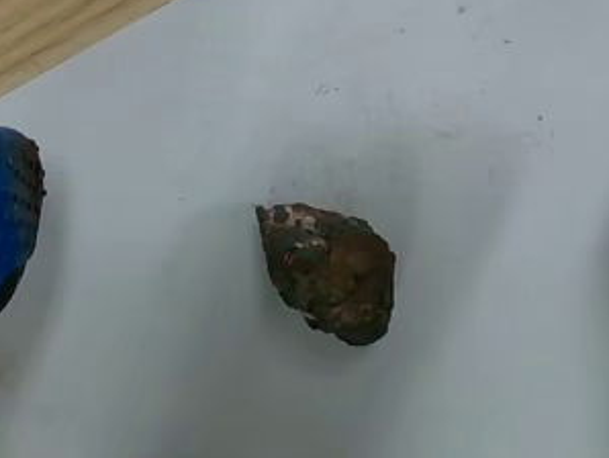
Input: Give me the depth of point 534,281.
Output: The depth of point 534,281 is 148 mm.
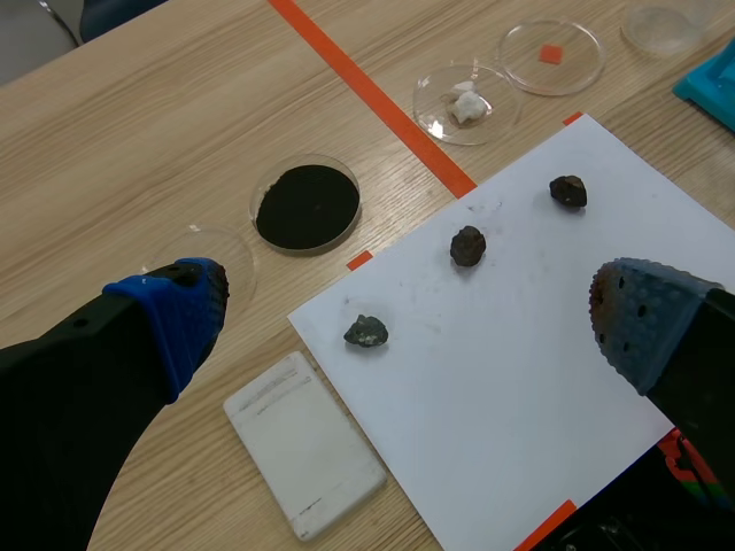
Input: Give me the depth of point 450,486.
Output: The depth of point 450,486 is 274 mm.
